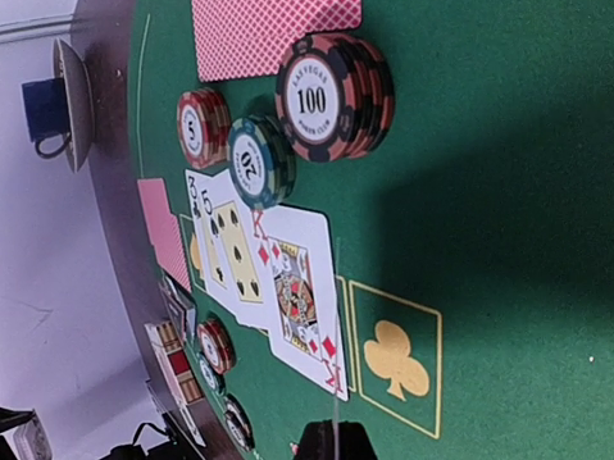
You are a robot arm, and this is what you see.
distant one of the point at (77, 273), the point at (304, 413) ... the point at (77, 273)
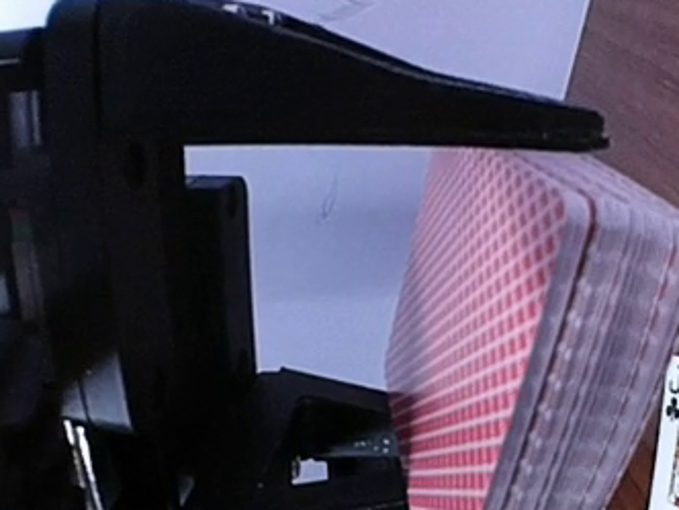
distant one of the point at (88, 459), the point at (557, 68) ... the point at (557, 68)
